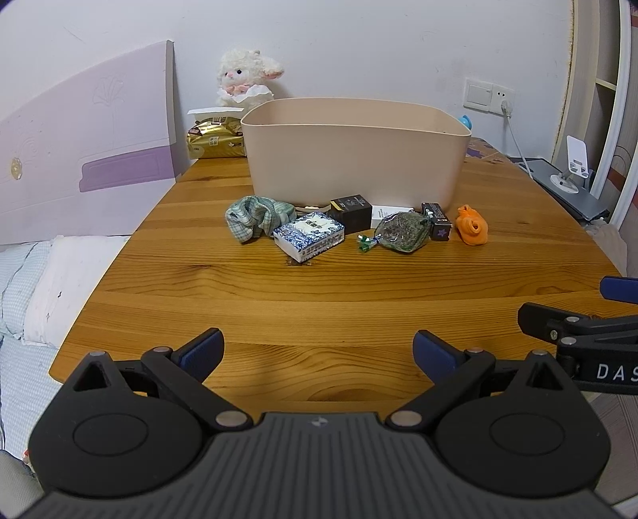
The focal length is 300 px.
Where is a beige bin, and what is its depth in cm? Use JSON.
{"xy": [354, 159], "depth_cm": 33.2}
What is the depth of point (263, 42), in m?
0.596
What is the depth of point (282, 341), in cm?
23.8
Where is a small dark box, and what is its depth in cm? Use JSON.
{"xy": [436, 222], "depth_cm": 33.1}
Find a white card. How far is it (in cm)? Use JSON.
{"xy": [388, 213], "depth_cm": 36.1}
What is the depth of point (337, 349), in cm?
23.2
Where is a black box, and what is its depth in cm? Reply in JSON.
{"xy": [351, 211], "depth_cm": 33.4}
